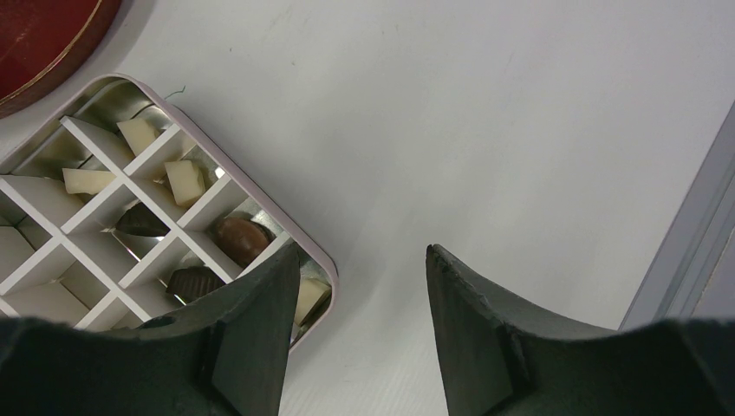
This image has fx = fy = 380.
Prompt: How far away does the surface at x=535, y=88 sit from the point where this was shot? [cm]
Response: 27.9 cm

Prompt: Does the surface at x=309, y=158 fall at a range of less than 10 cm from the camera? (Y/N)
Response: N

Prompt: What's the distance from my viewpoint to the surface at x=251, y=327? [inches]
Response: 3.4 in

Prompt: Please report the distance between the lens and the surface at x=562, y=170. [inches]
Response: 11.0 in

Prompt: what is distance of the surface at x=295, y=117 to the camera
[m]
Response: 0.264 m

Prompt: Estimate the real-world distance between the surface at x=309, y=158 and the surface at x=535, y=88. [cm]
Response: 17.5 cm

